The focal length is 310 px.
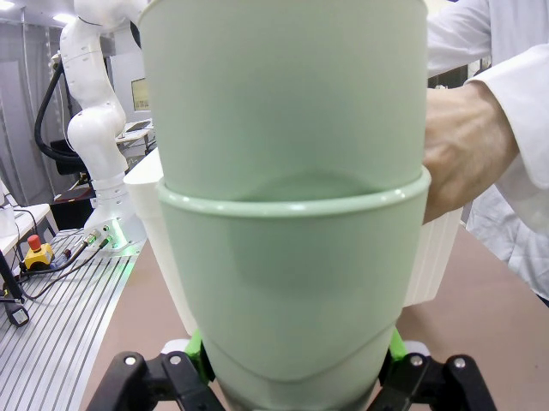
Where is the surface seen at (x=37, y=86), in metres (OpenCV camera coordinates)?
(-3.238, -1.748, 3.039)

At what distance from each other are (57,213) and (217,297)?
2458mm

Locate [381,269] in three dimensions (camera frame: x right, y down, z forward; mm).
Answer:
(25, 13, 68)

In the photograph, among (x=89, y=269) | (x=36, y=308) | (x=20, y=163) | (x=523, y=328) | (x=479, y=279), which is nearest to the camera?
(x=523, y=328)

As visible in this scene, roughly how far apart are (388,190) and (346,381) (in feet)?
0.200

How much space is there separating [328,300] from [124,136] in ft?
8.581

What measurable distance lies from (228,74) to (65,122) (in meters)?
4.983

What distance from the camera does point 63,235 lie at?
0.888 m

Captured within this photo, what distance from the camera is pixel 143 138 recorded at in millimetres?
2223

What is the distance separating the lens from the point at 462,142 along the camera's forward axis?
0.508ft

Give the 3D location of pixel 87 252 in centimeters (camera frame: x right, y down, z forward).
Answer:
(-53.4, 10.6, 76.1)

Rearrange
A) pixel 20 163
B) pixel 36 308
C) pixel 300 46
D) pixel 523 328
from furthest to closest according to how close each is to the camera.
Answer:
pixel 20 163, pixel 36 308, pixel 523 328, pixel 300 46

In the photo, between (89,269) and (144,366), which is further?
(89,269)

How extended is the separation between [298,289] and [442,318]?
0.350 meters

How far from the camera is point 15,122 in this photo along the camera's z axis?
2.743 metres

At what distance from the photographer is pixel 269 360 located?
7.7 cm

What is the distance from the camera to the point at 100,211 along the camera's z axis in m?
0.774

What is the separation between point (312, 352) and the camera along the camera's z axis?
0.074 m

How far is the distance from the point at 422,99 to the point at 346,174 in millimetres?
27

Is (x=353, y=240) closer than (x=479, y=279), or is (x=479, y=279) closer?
(x=353, y=240)

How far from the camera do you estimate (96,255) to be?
77.1 cm

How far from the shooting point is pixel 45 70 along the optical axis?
314.7 centimetres
